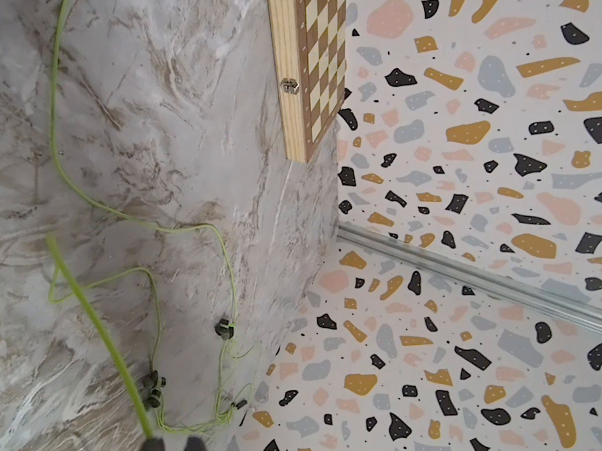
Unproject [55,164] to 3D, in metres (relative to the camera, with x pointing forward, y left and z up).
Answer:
(0.247, 0.157, 0.037)

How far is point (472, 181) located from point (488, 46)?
24.4 cm

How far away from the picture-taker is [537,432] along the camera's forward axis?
882mm

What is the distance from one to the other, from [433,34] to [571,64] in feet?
0.495

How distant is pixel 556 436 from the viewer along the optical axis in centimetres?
88.2

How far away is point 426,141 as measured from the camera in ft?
2.575

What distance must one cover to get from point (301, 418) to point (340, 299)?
24.5 centimetres

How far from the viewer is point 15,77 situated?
0.669ft

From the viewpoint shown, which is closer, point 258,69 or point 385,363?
point 258,69

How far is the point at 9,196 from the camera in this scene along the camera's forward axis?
222 mm

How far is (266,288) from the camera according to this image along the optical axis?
0.703 m

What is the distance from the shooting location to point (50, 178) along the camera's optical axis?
0.807 feet

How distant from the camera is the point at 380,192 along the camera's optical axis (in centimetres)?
92.7

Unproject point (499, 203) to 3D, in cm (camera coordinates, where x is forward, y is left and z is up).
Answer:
(83.3, -30.9, 3.5)

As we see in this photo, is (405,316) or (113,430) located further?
(405,316)

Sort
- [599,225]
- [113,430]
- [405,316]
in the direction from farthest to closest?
[405,316] > [599,225] > [113,430]

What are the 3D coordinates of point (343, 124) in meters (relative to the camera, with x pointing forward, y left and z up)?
(0.818, -0.066, 0.168)

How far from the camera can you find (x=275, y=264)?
2.318ft

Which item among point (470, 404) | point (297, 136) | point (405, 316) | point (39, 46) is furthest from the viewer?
point (405, 316)

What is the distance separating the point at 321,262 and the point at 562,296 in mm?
425

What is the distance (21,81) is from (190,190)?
21.0 cm

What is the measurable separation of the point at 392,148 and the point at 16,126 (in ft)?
2.260
